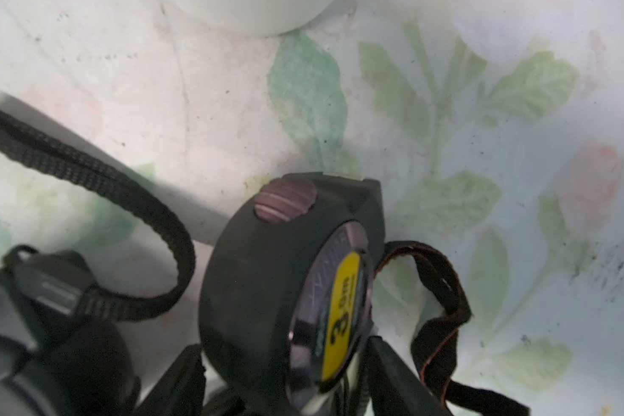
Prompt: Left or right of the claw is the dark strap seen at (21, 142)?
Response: left

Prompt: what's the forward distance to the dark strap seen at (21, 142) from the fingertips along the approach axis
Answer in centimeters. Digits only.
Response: 2.0

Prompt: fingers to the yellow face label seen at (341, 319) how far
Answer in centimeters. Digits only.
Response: 2.6

